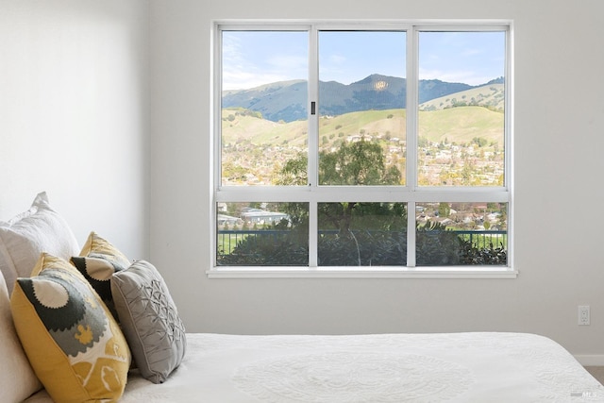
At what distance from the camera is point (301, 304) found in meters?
4.15

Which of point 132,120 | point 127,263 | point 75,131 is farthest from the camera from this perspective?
point 132,120

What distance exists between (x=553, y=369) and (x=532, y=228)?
6.94ft

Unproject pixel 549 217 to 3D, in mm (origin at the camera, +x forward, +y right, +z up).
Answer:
(4133, 1504, -97)

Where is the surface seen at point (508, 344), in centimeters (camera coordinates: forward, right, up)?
(245, 74, -51)

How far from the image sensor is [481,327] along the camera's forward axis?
13.6ft

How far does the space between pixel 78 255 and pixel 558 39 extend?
315cm

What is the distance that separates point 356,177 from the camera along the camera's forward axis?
169 inches

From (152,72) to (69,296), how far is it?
2.62m

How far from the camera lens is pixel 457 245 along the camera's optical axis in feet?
14.1

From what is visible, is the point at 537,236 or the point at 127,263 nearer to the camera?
the point at 127,263

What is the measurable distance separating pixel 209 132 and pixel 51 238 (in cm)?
214

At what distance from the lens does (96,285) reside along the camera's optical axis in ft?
6.70

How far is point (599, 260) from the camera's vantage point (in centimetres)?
414

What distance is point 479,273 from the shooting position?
4.13 m

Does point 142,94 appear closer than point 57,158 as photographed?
No

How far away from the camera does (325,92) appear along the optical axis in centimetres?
430

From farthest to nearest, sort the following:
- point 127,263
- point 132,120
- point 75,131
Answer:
point 132,120
point 75,131
point 127,263

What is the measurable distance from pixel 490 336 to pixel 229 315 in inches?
77.2

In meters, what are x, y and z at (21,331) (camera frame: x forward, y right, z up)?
(1.66, -0.68, -0.32)

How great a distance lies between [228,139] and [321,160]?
602 mm

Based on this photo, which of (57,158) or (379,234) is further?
(379,234)

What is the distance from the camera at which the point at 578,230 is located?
4.13 meters
